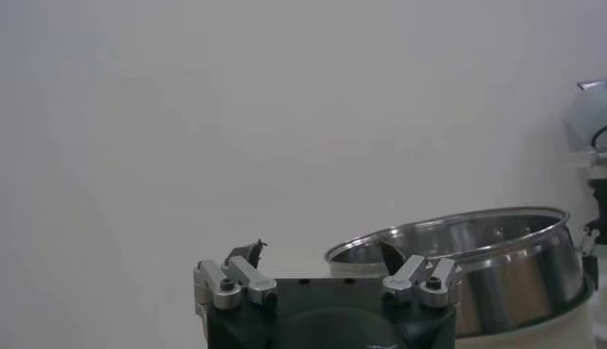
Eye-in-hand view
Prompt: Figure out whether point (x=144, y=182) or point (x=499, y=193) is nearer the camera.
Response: It's point (x=144, y=182).

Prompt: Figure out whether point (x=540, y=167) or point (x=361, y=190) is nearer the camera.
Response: It's point (x=361, y=190).

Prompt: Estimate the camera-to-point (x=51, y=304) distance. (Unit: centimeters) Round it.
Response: Roughly 61 cm from the viewpoint.

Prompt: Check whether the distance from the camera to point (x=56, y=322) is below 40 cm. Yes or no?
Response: No

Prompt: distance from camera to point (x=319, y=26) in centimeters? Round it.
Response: About 74 cm from the camera.

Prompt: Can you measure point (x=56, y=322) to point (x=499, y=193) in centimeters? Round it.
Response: Just about 105 cm.

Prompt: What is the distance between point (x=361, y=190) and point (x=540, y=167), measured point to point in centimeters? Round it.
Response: The distance is about 53 cm.

